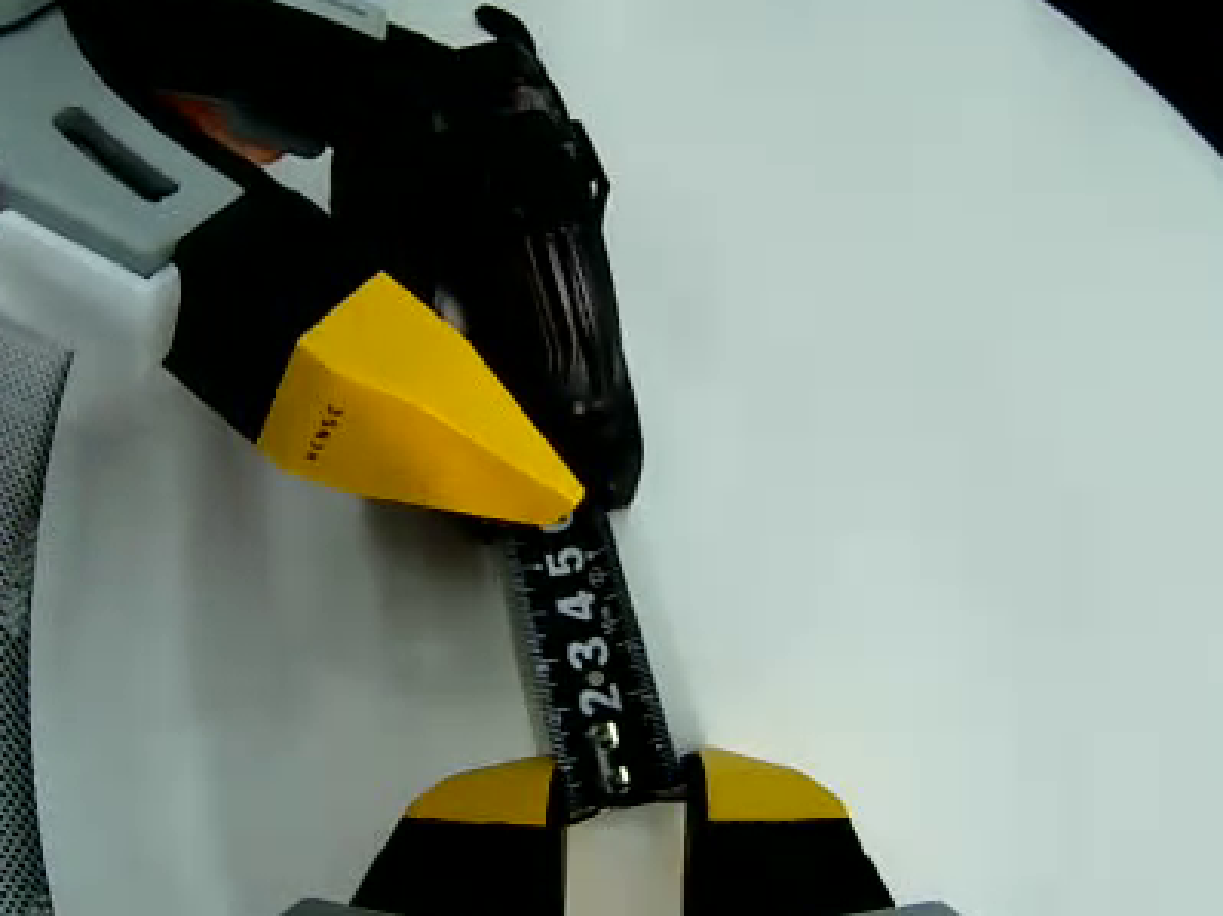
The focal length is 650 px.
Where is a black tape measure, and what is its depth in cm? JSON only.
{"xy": [590, 672], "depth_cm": 11.4}
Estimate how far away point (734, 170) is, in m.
0.209
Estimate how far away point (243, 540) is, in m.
0.160
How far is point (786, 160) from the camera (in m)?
0.210
